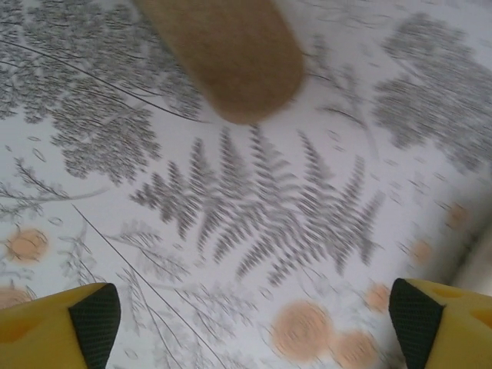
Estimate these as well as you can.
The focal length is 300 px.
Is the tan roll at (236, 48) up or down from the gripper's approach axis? up
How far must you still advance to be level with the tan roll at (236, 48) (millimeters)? 98 mm
